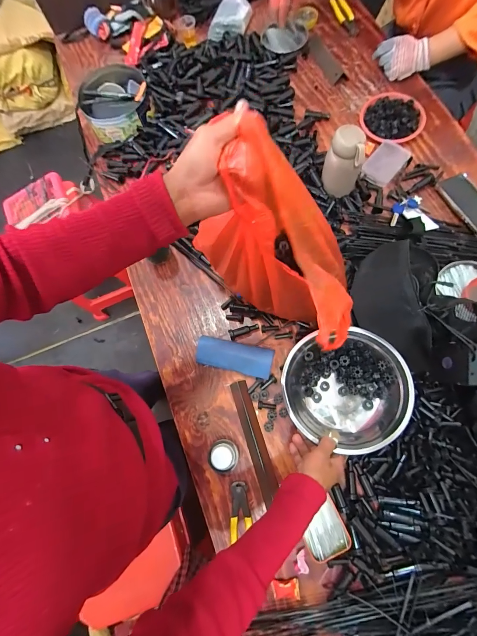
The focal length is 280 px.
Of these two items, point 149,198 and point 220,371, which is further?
point 220,371

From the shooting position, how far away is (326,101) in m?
0.825

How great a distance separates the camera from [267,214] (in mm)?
371

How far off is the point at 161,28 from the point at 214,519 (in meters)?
1.361

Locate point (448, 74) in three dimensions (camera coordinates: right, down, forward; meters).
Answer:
(0.685, -0.784, 0.942)

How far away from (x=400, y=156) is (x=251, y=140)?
1.921ft

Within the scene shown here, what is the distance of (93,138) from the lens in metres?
0.878

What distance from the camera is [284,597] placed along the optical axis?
0.464 m

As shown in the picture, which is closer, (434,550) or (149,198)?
(149,198)

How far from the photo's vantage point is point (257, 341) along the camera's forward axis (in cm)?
62.6

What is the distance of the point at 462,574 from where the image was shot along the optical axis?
1.413ft

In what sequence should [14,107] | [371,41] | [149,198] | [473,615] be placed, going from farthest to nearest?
[14,107] → [371,41] → [473,615] → [149,198]

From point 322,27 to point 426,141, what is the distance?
1.690 feet

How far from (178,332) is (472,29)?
3.390 ft

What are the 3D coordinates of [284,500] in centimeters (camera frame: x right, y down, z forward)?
(6.7, 26.3, 38.7)

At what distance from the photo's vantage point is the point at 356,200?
2.270 feet

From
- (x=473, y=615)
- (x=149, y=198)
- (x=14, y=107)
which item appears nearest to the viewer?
(x=149, y=198)

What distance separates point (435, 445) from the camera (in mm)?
481

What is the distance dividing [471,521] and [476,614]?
0.149m

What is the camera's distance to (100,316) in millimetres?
1544

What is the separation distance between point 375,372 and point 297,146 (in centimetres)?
57.8

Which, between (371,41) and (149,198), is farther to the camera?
(371,41)

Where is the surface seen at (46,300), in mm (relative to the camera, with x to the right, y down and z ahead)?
(-219, -18, 340)
